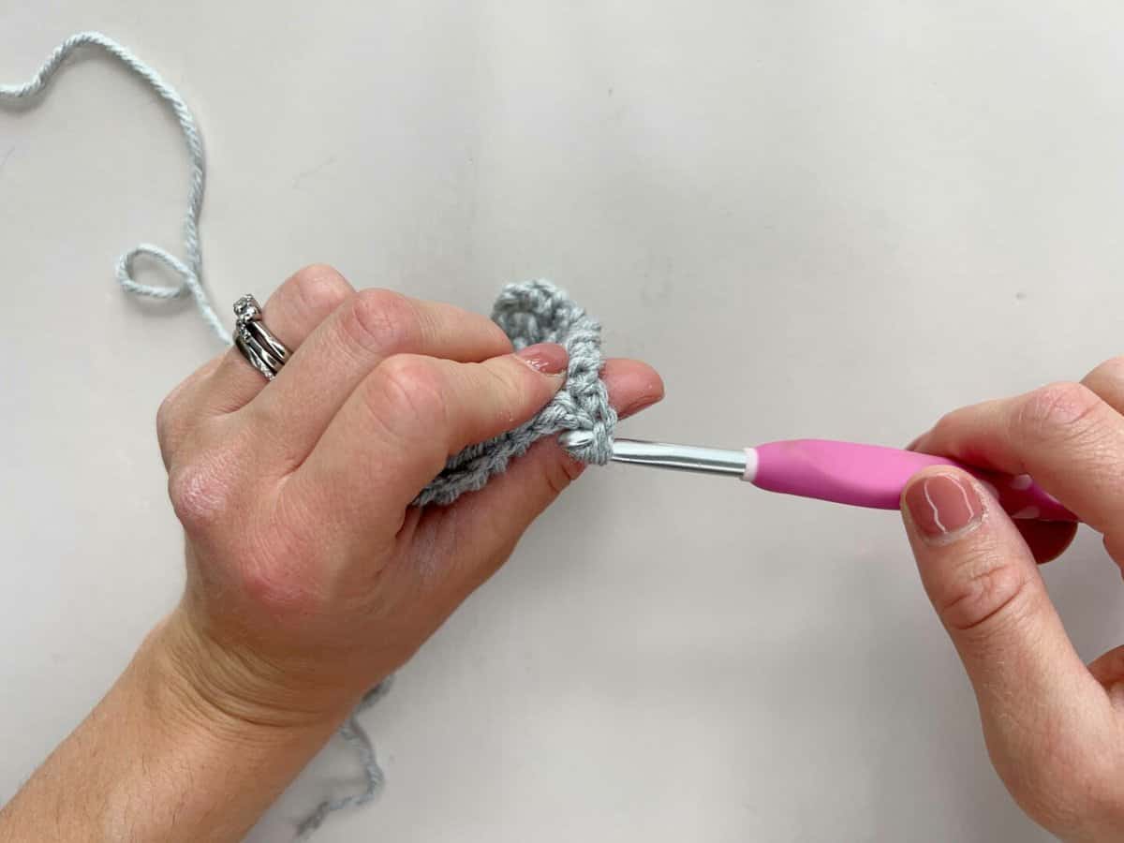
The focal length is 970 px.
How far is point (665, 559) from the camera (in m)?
0.311
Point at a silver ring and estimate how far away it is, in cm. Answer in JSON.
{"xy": [258, 338], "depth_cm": 25.1}
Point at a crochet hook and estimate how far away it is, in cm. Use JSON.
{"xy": [828, 471], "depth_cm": 24.7}
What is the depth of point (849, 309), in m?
0.303
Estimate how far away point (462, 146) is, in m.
0.302
